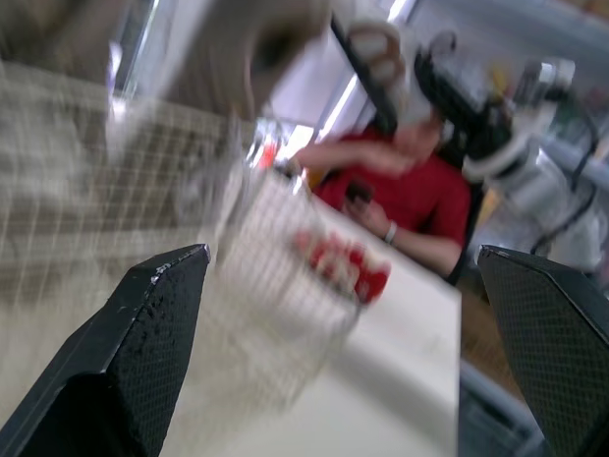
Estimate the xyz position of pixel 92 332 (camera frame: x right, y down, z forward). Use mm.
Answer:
(-34, 17, 61)

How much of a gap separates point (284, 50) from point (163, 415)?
231mm

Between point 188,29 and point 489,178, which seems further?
point 489,178

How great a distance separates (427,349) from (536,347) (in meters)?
0.456

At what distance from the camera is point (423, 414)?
15.07 inches

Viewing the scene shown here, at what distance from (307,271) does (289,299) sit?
0.077m

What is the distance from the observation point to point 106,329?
61 mm

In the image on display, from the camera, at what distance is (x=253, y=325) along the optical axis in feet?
1.210

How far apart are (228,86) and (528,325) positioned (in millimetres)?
207

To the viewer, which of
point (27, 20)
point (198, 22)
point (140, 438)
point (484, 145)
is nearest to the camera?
point (140, 438)

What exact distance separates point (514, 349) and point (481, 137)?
300mm

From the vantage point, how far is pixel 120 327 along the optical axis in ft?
0.201

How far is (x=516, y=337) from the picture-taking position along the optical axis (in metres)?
0.083

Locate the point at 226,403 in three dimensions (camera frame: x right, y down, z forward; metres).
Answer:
(-0.056, 0.125, 0.276)

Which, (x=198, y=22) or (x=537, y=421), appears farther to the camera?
(x=198, y=22)

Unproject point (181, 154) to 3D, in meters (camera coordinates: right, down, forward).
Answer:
(-0.077, -0.046, 0.242)

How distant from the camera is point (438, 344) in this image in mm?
524

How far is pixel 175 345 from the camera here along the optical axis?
78 mm

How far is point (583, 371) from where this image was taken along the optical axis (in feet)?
0.206

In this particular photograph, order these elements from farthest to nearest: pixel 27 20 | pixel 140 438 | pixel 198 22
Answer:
pixel 198 22, pixel 27 20, pixel 140 438

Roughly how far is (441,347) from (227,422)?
351 millimetres

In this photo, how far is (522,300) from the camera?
81 millimetres

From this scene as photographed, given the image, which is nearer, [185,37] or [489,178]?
[185,37]
